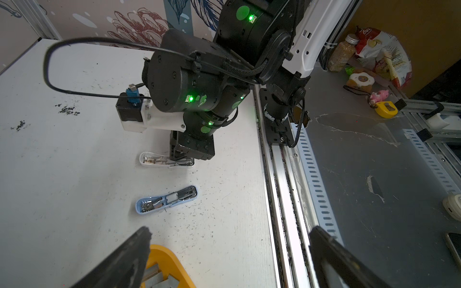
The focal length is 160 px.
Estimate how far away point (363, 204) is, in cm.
37.1
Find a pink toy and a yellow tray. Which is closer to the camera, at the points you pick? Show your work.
Pink toy: at (378, 96), depth: about 54.1 cm
Yellow tray: at (162, 257), depth: about 24.3 cm
Comparison: 24.3 < 54.1
Answer: yellow tray
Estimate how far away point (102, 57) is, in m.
0.53
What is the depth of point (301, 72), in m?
0.33
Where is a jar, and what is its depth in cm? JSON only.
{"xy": [343, 52], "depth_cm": 58.0}
